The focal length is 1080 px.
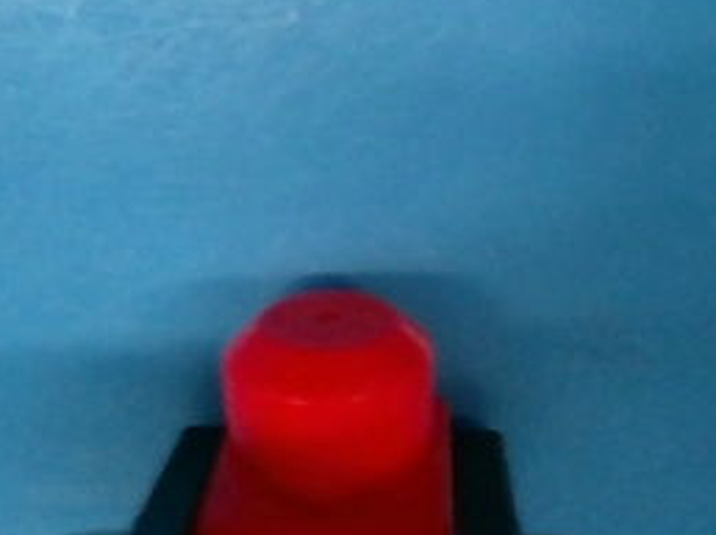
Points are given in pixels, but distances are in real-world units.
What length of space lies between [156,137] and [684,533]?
0.324 feet

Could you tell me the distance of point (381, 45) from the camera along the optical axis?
140 millimetres

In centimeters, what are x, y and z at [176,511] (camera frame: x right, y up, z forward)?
(-2.3, -3.0, 14.1)

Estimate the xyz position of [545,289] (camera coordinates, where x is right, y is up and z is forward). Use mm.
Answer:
(26, -3, 152)

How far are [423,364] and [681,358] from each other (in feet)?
0.136

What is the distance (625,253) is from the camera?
149 millimetres

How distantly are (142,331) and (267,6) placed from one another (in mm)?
51

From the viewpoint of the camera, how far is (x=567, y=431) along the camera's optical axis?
0.530 ft

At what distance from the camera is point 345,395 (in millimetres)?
132

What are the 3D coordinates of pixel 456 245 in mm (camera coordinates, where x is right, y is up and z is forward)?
(14, 3, 151)

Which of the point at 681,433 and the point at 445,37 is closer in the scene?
the point at 445,37

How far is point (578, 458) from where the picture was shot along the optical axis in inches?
6.43

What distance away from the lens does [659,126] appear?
0.465 feet

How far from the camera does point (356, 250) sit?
0.152 meters

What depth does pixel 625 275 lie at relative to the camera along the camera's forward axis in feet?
0.495

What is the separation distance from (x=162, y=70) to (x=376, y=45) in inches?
1.13

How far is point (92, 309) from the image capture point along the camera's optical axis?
15.8 centimetres
